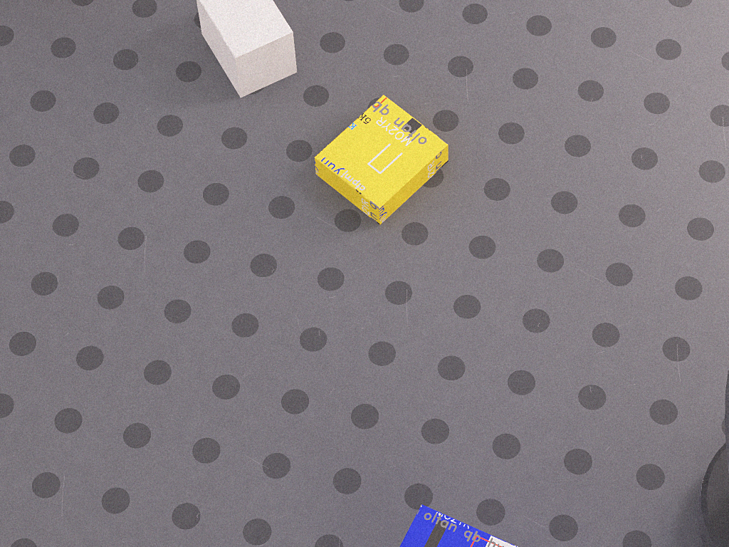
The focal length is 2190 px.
[request] How far from the camera would you say point [458, 248] is?
[A] 2.57 m [B] 5.21 m [C] 3.66 m [D] 1.80 m
[reply] [D] 1.80 m
[request] Is the box at [248, 41] less than 3 m from the camera?
[A] No [B] Yes
[reply] [B] Yes
[request] What's the range from the camera to point [430, 30]?
[A] 1.15 m [B] 3.16 m [C] 1.91 m [D] 0.69 m
[reply] [C] 1.91 m
